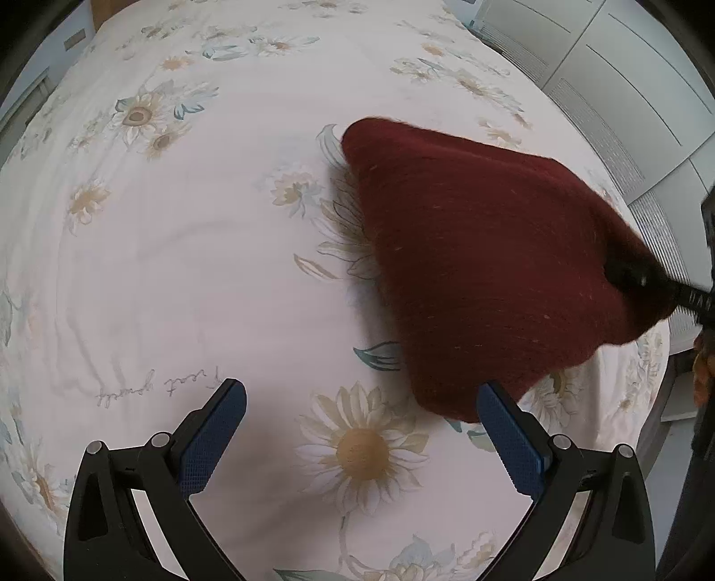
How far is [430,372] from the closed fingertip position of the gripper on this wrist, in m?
0.042

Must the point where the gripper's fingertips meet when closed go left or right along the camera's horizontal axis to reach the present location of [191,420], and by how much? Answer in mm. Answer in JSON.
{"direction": "left", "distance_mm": 57}

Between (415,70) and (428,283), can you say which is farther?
(415,70)

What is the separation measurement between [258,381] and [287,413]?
0.029 m

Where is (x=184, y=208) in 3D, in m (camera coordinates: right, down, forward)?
(-0.158, -0.083, 0.199)

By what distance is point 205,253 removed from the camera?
193 mm

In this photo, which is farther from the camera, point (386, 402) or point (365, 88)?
point (365, 88)

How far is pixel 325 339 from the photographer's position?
0.195m

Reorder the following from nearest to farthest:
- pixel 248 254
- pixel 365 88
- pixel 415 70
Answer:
pixel 248 254 → pixel 365 88 → pixel 415 70

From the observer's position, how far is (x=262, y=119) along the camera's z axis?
0.803ft

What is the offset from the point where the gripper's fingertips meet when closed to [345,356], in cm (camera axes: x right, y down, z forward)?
(-1.1, 0.5, 6.3)

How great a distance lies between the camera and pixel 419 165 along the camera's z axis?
0.165 metres

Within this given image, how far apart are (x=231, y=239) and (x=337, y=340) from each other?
117 mm

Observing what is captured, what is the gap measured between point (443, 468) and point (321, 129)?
34.3 centimetres

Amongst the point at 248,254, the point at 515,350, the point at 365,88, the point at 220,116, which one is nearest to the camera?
the point at 515,350

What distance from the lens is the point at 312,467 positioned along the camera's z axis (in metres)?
0.165

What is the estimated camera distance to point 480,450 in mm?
194

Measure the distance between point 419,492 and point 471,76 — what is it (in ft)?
2.285

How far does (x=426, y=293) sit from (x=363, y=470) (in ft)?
0.433

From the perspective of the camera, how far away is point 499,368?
0.133m

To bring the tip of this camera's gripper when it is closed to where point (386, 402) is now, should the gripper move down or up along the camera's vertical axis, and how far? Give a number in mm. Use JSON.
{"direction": "down", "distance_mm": 39}

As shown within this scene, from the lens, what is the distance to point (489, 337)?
13.5cm

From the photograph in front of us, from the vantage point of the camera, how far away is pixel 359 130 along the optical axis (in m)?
0.192

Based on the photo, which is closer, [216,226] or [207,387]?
[207,387]

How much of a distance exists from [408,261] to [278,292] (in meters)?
0.098

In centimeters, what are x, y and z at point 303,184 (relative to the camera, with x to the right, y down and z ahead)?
(-5.2, -10.4, 22.8)

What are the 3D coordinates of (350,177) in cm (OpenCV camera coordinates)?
(-1.1, -11.6, 24.1)
